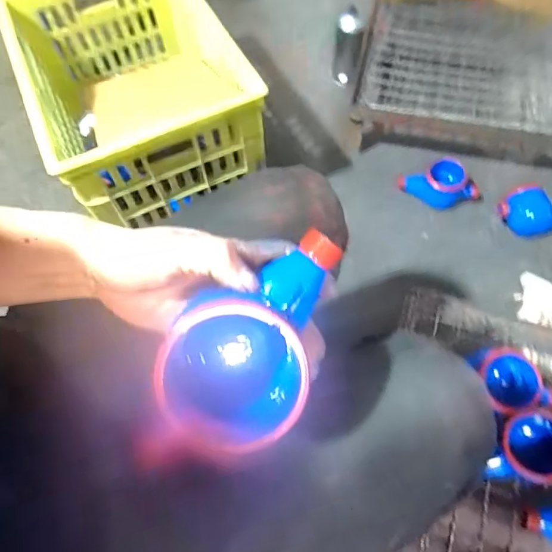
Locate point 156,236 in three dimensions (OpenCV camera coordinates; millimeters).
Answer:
(-72, -24, 268)

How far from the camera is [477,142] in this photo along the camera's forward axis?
94.6 cm

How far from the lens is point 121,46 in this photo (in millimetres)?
1012

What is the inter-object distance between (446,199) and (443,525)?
0.58 metres

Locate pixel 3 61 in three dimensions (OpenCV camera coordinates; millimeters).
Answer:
(-751, -591, 1233)

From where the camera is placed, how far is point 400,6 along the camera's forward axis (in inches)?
39.96

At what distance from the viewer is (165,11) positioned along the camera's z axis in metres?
0.96

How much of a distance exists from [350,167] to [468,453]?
29.60 inches

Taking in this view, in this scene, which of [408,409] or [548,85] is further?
[548,85]

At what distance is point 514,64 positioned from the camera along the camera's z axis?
92.5cm

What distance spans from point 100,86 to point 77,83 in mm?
70

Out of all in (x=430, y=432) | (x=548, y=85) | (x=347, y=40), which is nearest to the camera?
(x=430, y=432)

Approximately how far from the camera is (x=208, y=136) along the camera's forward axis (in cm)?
71.1

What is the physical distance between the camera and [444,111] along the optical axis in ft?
2.88

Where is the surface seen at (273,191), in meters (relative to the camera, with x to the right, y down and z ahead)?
(-0.002, -0.072, 0.377)

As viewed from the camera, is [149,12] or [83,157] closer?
[83,157]

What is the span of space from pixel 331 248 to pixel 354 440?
132 millimetres

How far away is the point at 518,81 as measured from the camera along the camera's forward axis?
35.68 inches

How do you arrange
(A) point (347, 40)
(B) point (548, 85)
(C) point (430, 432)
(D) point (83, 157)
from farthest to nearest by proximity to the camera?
(A) point (347, 40)
(B) point (548, 85)
(D) point (83, 157)
(C) point (430, 432)

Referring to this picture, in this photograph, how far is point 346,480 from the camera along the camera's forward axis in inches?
11.63

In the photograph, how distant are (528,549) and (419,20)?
3.326ft

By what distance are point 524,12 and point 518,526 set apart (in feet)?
3.35
